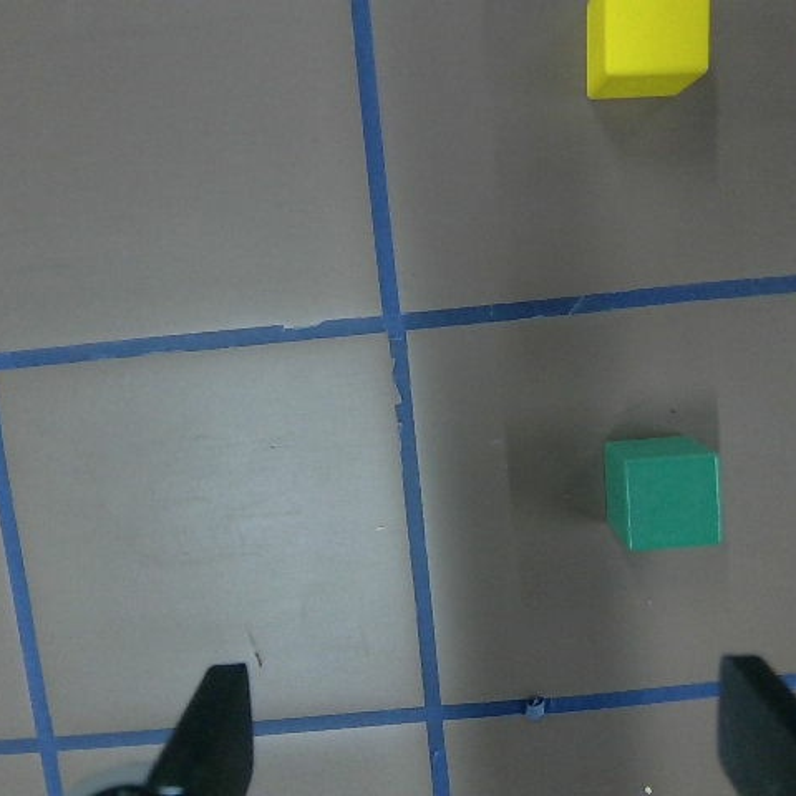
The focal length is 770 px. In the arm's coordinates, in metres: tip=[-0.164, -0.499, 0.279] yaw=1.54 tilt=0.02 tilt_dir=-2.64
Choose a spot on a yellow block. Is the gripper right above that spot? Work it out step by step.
Yellow block: pixel (649, 45)
Spot straight below the gripper: (448, 451)
Offset right in the image ≈ 0.099 m
Offset up in the image ≈ 0.202 m
Image right, in the arm's axes = (cos(yaw), sin(yaw)) = (cos(1.54), sin(1.54)) = (0.031, 1.000)
Image up, in the arm's axes = (-sin(yaw), cos(yaw)) = (-1.000, 0.031)
Move = offset right · image right + offset up · image up = 0.099 · (0.031, 1.000) + 0.202 · (-1.000, 0.031) = (-0.199, 0.105) m
Target = tip + move = (-0.164, -0.499) + (-0.199, 0.105) = (-0.363, -0.394) m
Distance to move = √((-0.199)² + 0.105²) = 0.225 m
Lined up (within 0.02 m)? 0.225 ≥ 0.02, so no
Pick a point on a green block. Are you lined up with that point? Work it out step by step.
Green block: pixel (664, 481)
Spot straight below the gripper: (448, 451)
Offset right in the image ≈ 0.109 m
Offset up in the image ≈ -0.011 m
Image right, in the arm's axes = (cos(yaw), sin(yaw)) = (cos(1.54), sin(1.54)) = (0.031, 1.000)
Image up, in the arm's axes = (-sin(yaw), cos(yaw)) = (-1.000, 0.031)
Move = offset right · image right + offset up · image up = 0.109 · (0.031, 1.000) + (-0.011) · (-1.000, 0.031) = (0.014, 0.109) m
Target = tip + move = (-0.164, -0.499) + (0.014, 0.109) = (-0.150, -0.390) m
Distance to move = √(0.014² + 0.109²) = 0.110 m
Lined up (within 0.02 m)? 0.110 ≥ 0.02, so no
